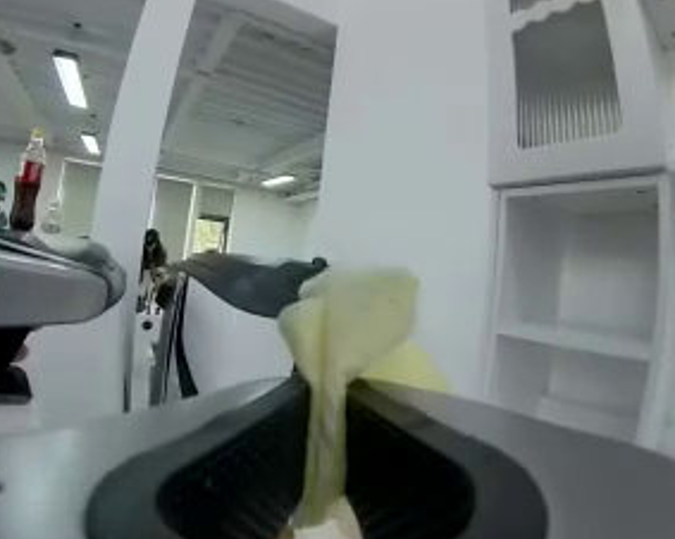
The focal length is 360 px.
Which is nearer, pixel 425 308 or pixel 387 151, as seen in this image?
pixel 425 308

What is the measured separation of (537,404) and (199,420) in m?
0.859

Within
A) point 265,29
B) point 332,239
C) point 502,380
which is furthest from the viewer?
point 265,29

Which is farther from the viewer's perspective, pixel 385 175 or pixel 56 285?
pixel 385 175

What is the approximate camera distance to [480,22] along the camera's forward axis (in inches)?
35.95

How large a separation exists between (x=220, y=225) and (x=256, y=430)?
4899mm

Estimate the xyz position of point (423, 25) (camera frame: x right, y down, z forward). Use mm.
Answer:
(330, -902, 1127)

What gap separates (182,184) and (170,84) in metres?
3.574

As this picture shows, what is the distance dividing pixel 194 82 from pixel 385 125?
2094mm

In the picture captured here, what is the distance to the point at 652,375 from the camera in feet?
1.311

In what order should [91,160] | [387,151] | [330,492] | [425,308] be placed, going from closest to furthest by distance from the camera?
[330,492]
[425,308]
[387,151]
[91,160]

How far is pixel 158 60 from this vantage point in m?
1.214

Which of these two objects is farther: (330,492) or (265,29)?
(265,29)

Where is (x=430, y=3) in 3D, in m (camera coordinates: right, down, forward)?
(0.359, -0.983, 1.094)

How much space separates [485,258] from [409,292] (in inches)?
35.51

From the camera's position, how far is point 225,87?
286.8 cm

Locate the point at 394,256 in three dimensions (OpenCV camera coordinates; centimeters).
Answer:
(19.9, -4.3, 124.2)

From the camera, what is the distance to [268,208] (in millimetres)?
4796

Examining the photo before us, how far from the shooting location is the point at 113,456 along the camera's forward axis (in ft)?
0.196

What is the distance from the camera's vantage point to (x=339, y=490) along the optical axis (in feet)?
0.367

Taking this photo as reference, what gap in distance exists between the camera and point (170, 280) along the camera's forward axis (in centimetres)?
105.6

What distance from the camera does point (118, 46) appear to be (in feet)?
6.936

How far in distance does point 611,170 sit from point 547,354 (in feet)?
1.519
